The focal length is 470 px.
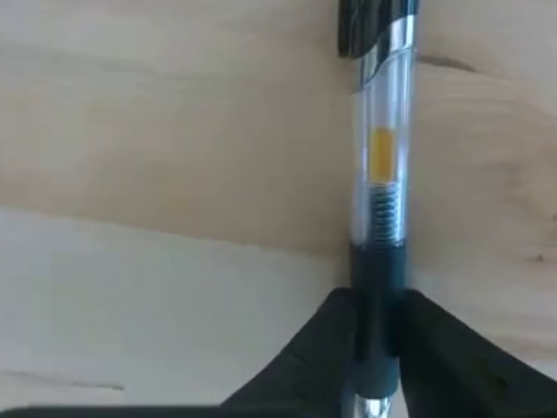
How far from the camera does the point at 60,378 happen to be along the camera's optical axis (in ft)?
0.360

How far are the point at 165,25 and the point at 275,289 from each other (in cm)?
5.3

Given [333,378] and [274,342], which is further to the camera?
[274,342]

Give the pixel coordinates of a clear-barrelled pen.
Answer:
(375,180)

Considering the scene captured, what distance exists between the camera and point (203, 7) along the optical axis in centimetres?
8.1

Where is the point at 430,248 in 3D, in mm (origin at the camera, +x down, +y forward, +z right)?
(8, 92, 31)

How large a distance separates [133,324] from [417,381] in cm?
6.0

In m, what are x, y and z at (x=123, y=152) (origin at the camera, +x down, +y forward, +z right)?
(-0.010, 0.091, -0.028)

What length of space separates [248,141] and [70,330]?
0.058 metres

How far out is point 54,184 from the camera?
9.4cm

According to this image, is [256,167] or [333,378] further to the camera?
[256,167]

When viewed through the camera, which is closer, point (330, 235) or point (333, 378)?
point (333, 378)

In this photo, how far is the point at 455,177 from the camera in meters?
0.087

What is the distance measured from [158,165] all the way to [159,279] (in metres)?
0.024

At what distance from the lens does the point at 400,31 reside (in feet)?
0.253

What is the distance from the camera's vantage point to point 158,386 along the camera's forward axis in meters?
0.109

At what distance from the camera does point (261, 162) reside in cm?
8.9

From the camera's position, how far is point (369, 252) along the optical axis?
90 millimetres
